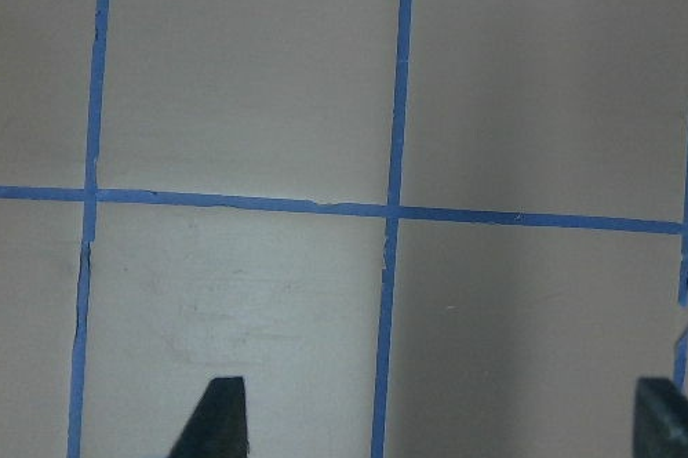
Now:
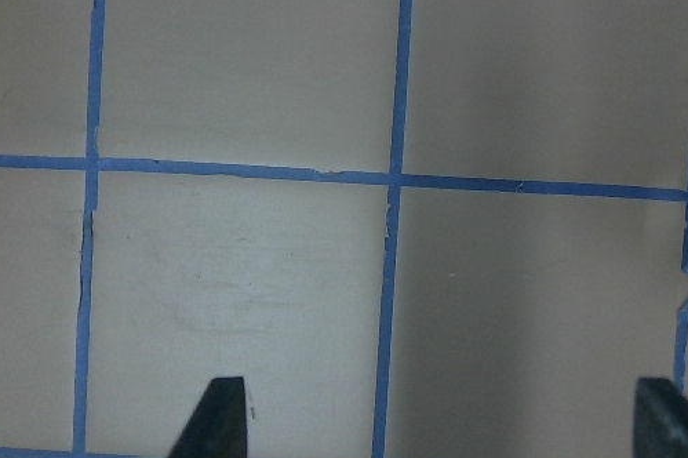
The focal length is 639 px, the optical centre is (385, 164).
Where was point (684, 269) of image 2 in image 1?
[681, 302]
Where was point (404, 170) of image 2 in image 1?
[402, 202]
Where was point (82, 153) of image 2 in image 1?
[80, 185]
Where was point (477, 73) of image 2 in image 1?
[474, 106]
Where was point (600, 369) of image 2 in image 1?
[598, 402]
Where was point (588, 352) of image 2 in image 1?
[586, 386]
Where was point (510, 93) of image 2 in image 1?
[507, 125]
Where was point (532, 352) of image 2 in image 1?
[531, 386]
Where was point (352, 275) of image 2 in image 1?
[349, 307]
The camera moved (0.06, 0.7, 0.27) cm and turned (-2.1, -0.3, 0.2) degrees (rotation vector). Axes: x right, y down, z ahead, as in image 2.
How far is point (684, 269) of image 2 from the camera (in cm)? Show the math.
In image 1: (681, 302)
Lens distortion: small
Without the rotation = (681, 302) rotated by (2.1, 0.3, -0.2) degrees = (683, 277)
Shift in y = 277 − 269 = 8 px, too small to triangulate
Depth ≈ 51.5 cm
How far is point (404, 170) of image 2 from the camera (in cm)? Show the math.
In image 1: (402, 202)
Lens distortion: small
Without the rotation = (402, 202) rotated by (2.1, 0.3, -0.2) degrees = (405, 178)
Shift in y = 178 − 170 = 8 px, too small to triangulate
Depth ≈ 50.8 cm
